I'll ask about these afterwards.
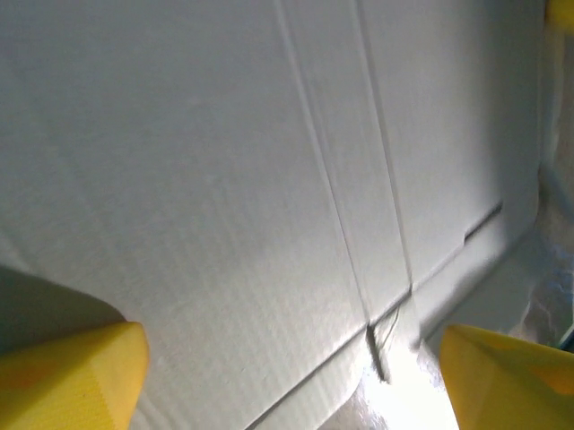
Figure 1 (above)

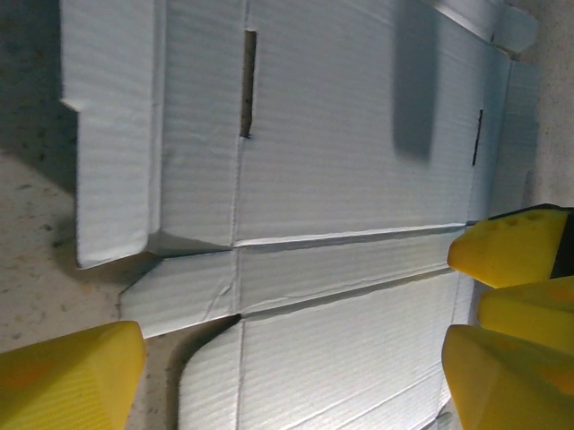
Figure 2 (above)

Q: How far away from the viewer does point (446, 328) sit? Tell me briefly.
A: 10.8 inches.
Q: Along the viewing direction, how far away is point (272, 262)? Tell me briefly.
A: Maybe 6.3 inches.
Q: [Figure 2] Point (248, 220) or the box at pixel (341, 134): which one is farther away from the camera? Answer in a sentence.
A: The box at pixel (341, 134) sits farther back.
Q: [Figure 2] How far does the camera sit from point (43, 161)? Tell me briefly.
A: Estimated at 4.0 inches.
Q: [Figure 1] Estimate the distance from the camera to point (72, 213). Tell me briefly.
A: Estimated at 3.1 inches.
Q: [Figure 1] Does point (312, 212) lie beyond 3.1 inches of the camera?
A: Yes
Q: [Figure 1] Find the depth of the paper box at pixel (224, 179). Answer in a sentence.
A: That's 3.9 inches.
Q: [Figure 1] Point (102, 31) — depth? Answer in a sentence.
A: That's 3.0 inches.
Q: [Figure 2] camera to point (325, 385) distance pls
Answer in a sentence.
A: It's roughly 7.7 inches from the lens.
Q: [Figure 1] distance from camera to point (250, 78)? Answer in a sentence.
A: It's about 3.9 inches away.
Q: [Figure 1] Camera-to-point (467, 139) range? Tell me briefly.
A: Somewhere near 6.6 inches.
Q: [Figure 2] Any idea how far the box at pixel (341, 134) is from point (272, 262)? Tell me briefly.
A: About 2.8 inches apart.
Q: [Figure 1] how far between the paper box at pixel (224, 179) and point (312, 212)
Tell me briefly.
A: Straight line: 1.4 inches.
